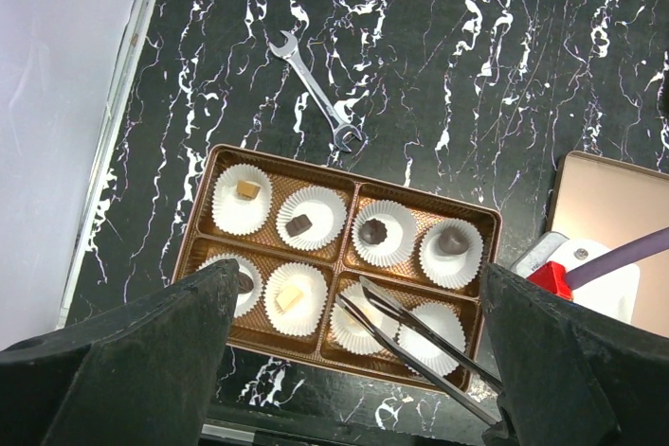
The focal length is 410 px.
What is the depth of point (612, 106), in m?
0.518
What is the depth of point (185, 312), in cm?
10.7
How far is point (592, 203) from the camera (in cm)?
50.1
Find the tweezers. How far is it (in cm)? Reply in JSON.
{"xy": [381, 299], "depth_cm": 44.6}
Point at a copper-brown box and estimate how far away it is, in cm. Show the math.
Location: (314, 350)
Edges: (313, 364), (356, 175)
Apparent span = sqrt((356 - 313)^2 + (364 - 175)^2) = 194 px
True span ≈ 20.1 cm
Depth = focal length * true span / apparent span = 410 * 20.1 / 194 = 42.5 cm
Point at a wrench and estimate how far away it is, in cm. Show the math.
Location: (286, 52)
Edges: (283, 45), (348, 138)
Apparent span = sqrt((348 - 283)^2 + (138 - 45)^2) = 113 px
True span ≈ 14.0 cm
Depth = focal length * true span / apparent span = 410 * 14.0 / 113 = 50.8 cm
